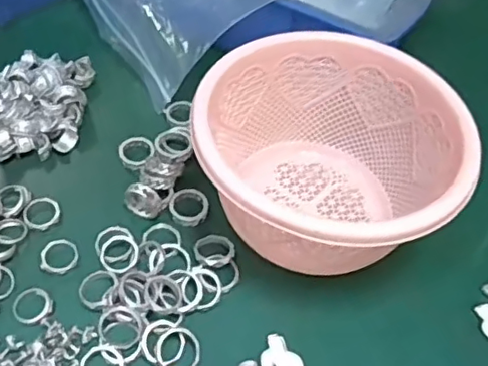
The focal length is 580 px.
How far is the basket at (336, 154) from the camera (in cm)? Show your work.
Edge pixels: (193, 150), (481, 150)
Physical size ≈ 17.1 cm
Size in pixels = 481 − 193 = 288 px
Distance from the camera = focal length × physical size ÷ size in pixels = 580 × 17.1 ÷ 288 = 34.4 cm
